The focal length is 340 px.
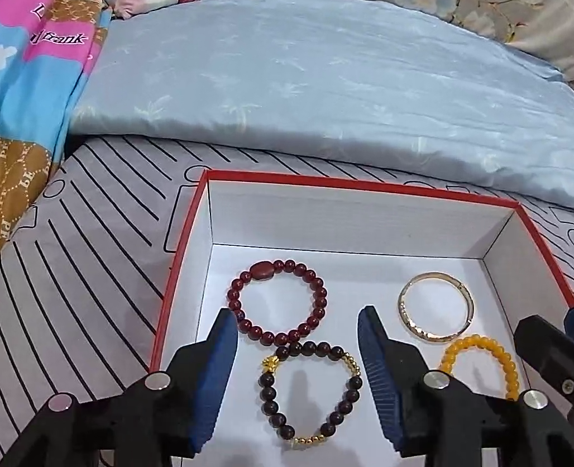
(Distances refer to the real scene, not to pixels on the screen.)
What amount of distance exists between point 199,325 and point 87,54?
1.306ft

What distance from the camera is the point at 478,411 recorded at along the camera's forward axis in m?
0.063

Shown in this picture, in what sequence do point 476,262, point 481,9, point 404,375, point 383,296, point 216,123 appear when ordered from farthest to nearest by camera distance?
1. point 481,9
2. point 216,123
3. point 476,262
4. point 383,296
5. point 404,375

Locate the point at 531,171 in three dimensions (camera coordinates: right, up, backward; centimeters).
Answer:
(28.3, 7.1, -32.1)

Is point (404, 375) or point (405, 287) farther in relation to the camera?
point (405, 287)

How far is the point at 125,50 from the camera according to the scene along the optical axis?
427 millimetres

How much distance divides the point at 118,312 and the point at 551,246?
1.293 feet

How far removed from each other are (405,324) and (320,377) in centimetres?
6.9

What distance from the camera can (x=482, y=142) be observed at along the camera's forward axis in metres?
0.341

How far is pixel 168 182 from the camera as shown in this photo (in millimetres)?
285

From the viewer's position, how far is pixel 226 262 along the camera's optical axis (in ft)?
0.767

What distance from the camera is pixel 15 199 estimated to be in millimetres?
253

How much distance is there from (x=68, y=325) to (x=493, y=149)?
1.427ft

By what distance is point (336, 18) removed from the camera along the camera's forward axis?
2.292 ft

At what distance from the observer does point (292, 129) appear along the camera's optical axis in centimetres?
30.9

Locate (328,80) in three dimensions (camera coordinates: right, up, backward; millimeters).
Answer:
(52, 193, -402)

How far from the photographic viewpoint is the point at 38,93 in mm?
285

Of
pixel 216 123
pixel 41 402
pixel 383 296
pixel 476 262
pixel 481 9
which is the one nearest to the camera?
pixel 41 402

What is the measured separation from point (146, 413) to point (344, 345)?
0.493 feet

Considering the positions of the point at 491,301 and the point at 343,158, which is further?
the point at 343,158

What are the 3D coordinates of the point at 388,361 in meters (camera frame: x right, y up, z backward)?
(0.028, -0.035, -0.087)

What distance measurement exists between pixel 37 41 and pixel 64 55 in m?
0.074
